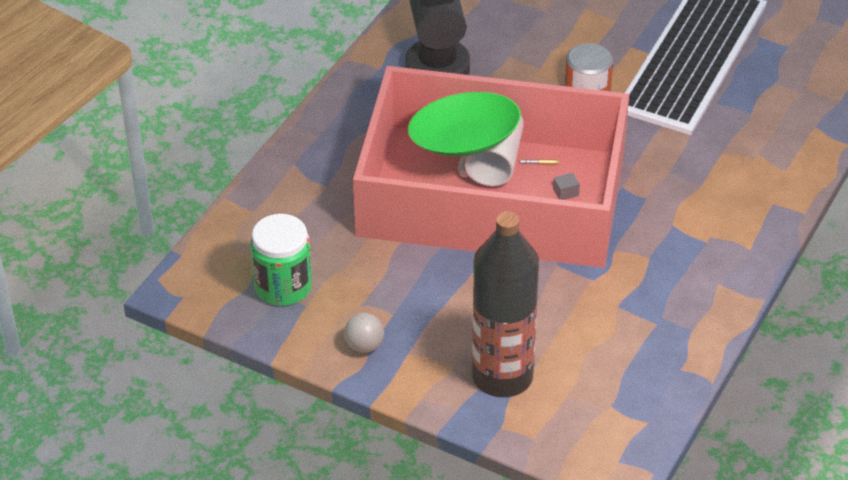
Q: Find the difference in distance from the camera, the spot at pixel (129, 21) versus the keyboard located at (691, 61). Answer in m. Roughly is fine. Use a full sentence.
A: Seen from the camera, the spot at pixel (129, 21) lies further off than the keyboard located at (691, 61) by about 1.2 m.
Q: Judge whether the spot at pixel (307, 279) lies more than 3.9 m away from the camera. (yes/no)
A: No
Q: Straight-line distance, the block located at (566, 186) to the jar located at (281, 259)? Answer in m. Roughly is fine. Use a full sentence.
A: From the block located at (566, 186) to the jar located at (281, 259) it is 0.5 m.
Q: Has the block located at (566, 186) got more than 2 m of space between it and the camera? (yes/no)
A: Yes
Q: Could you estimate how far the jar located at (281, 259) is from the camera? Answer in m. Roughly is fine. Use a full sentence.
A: Along the camera's viewing axis, the jar located at (281, 259) is 3.0 m out.
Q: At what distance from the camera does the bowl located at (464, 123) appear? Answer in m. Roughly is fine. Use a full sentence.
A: Along the camera's viewing axis, the bowl located at (464, 123) is 3.2 m out.
